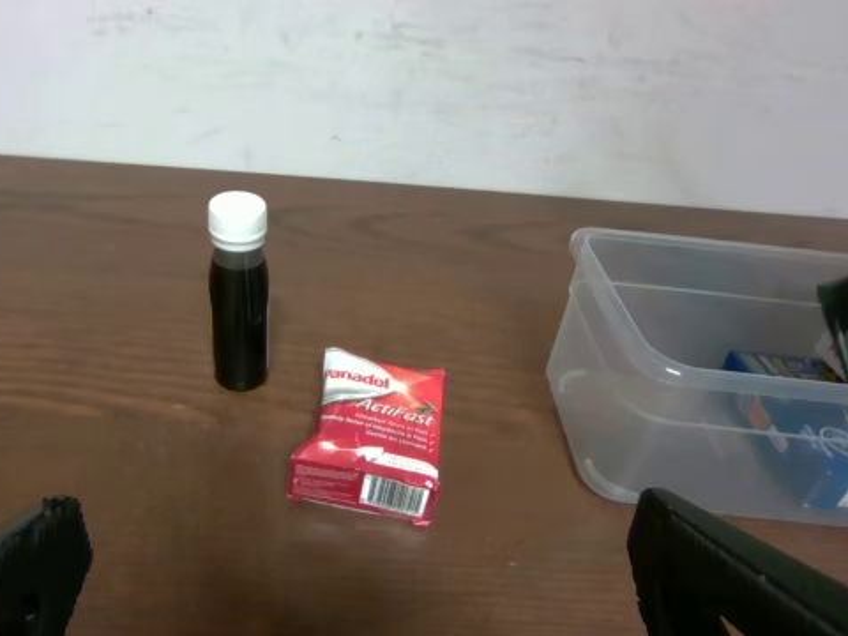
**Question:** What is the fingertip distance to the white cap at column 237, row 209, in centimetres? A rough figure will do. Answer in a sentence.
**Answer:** The white cap at column 237, row 209 sits 21 cm from the gripper's fingertips.

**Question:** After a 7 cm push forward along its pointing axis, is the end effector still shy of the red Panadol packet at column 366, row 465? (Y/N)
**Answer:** Y

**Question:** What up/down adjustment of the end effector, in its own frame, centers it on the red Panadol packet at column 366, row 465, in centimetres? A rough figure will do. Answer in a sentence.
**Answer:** In gripper coordinates, the vertical correction needed to align with the red Panadol packet at column 366, row 465 is 11 cm down.

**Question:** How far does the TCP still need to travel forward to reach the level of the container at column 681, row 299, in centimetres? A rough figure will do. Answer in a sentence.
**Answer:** Counting only the direction the gripper points, the container at column 681, row 299 is ahead of the jaw tips by 24 cm.

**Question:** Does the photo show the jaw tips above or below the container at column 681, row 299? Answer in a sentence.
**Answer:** The jaw tips appear below the container at column 681, row 299 in the photo.

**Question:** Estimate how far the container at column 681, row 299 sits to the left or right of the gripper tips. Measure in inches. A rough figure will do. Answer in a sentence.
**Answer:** I need to move sideways to line up with the container at column 681, row 299, and the move is 8 in right.

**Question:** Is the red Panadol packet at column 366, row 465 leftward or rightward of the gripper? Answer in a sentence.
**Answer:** To line up with the red Panadol packet at column 366, row 465, the gripper must shift right.

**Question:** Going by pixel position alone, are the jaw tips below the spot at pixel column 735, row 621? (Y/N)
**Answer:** N.

